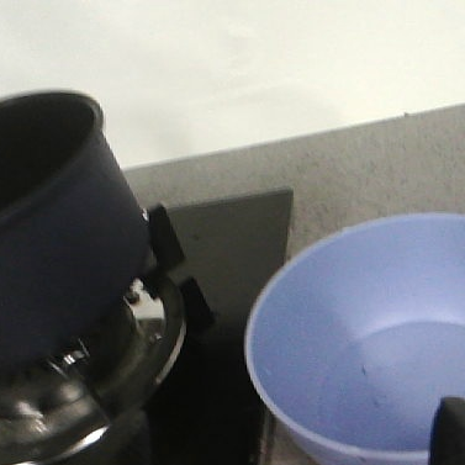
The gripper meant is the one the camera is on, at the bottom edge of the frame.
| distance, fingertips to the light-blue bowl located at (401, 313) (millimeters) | 232 |
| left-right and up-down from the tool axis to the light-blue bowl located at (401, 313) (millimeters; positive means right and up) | 64, -65 |
